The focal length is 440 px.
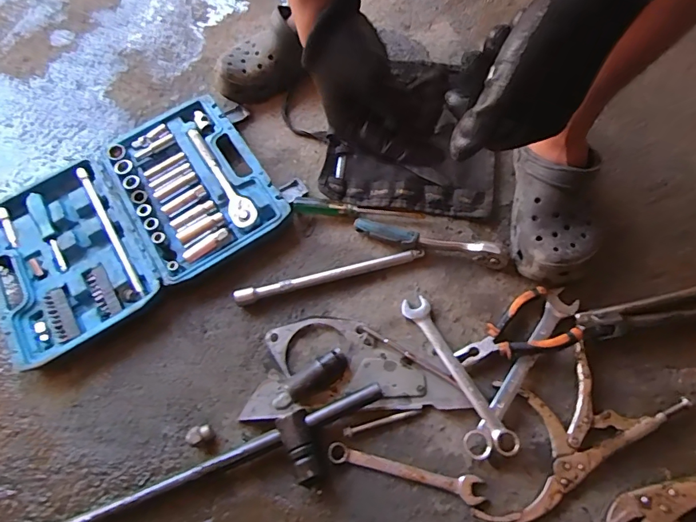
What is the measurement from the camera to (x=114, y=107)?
72.8 centimetres

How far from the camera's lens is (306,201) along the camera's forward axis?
61.6 cm

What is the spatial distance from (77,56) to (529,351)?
882 millimetres

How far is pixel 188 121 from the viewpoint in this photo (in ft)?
2.201

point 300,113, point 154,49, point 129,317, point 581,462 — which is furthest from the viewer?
point 154,49

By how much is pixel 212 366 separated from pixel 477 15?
0.724 m

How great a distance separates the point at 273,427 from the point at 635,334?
0.435m

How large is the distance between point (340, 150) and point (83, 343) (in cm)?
42.6

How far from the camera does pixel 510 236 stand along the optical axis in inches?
22.32

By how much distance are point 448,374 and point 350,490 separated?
16.9 centimetres

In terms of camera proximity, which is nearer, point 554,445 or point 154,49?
point 554,445

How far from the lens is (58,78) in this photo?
766mm

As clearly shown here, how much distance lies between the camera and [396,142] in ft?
1.172

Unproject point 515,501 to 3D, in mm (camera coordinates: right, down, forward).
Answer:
(176, 252, 460)

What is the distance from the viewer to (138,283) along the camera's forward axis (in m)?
0.568

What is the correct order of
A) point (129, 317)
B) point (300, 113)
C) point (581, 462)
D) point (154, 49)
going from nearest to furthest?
point (581, 462), point (129, 317), point (300, 113), point (154, 49)

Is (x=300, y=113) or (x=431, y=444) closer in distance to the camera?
(x=431, y=444)

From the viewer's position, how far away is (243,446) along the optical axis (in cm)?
49.9

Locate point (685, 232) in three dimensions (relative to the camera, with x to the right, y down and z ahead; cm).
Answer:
(44.3, -3.7, 57.6)

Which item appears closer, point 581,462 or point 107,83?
point 581,462

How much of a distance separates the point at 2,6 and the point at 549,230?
1073mm

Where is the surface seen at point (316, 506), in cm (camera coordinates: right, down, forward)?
(-3.4, 26.2, 46.9)

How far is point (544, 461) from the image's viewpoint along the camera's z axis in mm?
474
